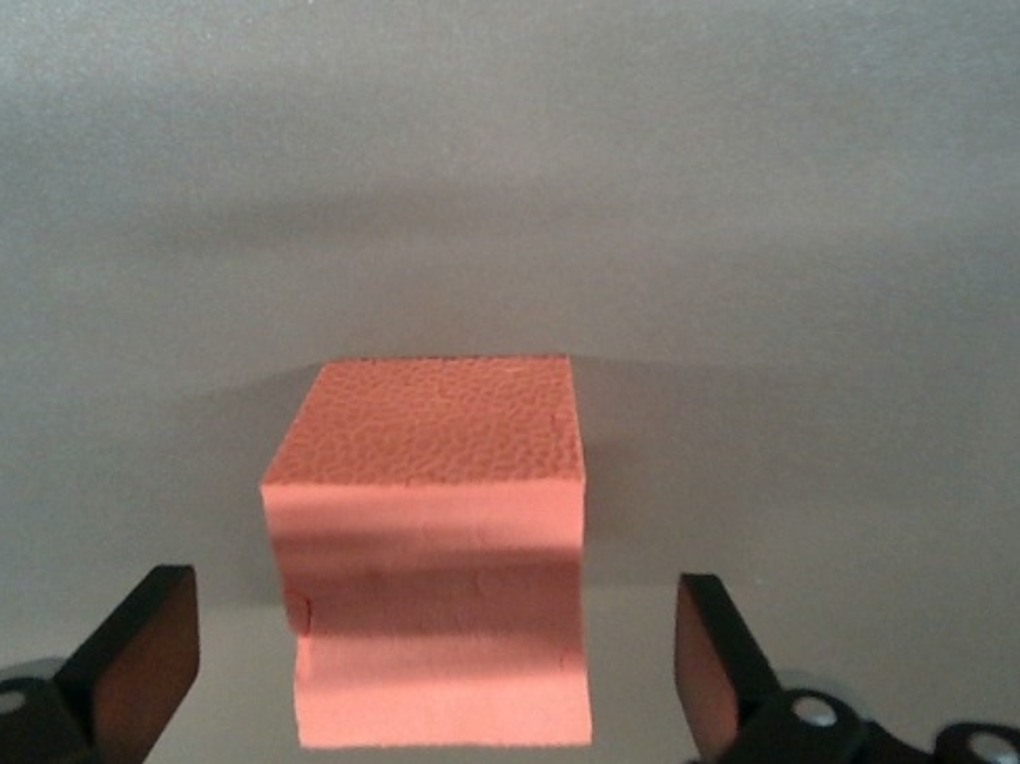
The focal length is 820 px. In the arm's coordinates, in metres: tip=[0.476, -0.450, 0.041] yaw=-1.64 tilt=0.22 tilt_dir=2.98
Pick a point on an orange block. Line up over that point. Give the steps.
Orange block: at (433, 555)
Spot straight below the gripper: (438, 618)
Error right in the image ≈ 0.000 m
Error up in the image ≈ 0.023 m
Image right, in the arm's axes = (cos(yaw), sin(yaw)) = (cos(-1.64), sin(-1.64)) = (-0.069, -0.998)
Image up, in the arm's axes = (-sin(yaw), cos(yaw)) = (0.998, -0.069)
Move = error right * image right + error up * image up = 0.000 * (-0.069, -0.998) + 0.023 * (0.998, -0.069) = (0.023, -0.002) m
New position = tip + move = (0.476, -0.450) + (0.023, -0.002) = (0.499, -0.452) m
Distance to move = sqrt(0.023^2 + (-0.002)^2) = 0.023 m
Lined up before moving (within 0.02 m)? 0.023 >= 0.02, so no
